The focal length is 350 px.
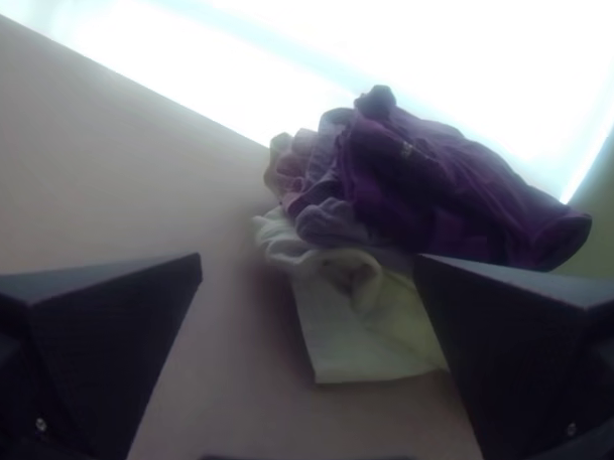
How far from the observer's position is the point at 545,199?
0.332m

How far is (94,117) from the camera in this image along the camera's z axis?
36.8 cm

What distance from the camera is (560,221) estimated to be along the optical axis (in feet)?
0.965

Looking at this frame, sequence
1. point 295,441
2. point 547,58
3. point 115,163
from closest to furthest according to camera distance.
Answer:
point 295,441
point 115,163
point 547,58

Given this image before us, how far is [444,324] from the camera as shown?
0.297ft

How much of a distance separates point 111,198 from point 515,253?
1.231 ft

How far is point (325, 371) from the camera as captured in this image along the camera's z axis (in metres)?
0.231

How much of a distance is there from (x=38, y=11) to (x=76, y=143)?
0.734 metres

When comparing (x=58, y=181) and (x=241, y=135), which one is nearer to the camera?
(x=58, y=181)

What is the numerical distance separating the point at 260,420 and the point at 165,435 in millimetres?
60

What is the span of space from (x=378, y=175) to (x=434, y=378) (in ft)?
0.632

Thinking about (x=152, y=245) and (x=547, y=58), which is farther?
(x=547, y=58)

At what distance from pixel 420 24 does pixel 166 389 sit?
660 millimetres

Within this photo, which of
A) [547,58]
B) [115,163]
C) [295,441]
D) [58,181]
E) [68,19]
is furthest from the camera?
[68,19]

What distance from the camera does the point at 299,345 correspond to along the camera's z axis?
25.8cm

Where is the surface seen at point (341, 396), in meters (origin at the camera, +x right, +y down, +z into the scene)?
(0.024, 0.123, 0.233)

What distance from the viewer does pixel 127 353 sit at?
68mm

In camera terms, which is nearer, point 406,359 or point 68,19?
point 406,359

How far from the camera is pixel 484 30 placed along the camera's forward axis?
20.33 inches

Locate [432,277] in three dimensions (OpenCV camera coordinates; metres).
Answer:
(0.037, 0.015, 0.098)

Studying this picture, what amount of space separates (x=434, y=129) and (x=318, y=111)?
0.333 metres

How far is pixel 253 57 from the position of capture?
1.974 ft

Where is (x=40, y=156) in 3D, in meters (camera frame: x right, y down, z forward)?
(-0.265, -0.061, 0.264)
